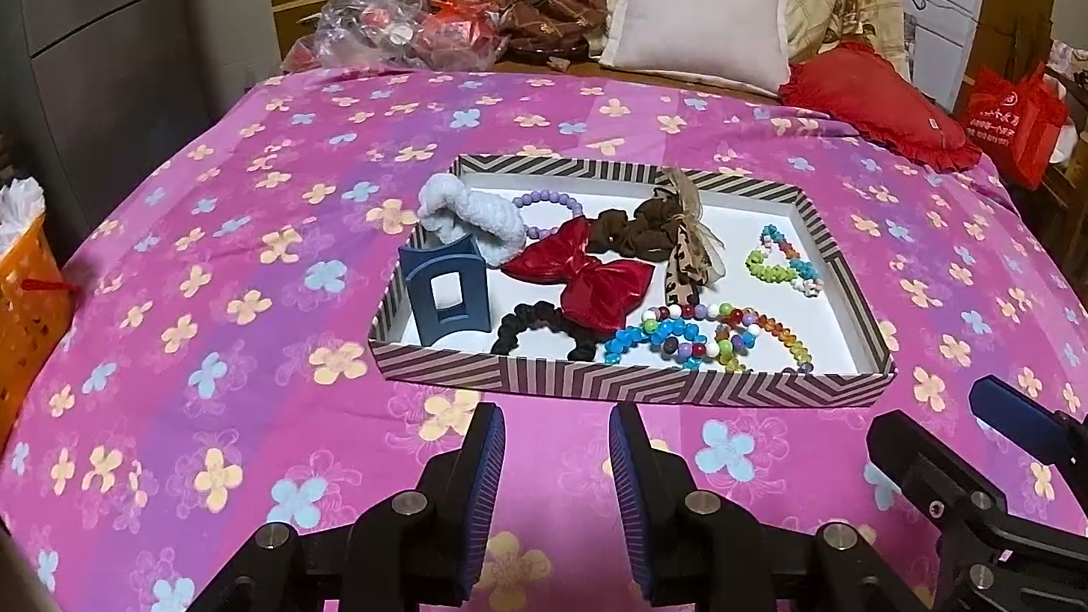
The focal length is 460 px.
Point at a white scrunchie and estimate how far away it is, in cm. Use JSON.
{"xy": [456, 212], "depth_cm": 31.1}
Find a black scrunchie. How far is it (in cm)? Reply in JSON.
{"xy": [527, 316], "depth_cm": 29.4}
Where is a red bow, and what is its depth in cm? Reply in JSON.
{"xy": [601, 292], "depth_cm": 30.1}
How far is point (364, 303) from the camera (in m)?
0.32
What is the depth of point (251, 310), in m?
0.31
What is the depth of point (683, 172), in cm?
37.7
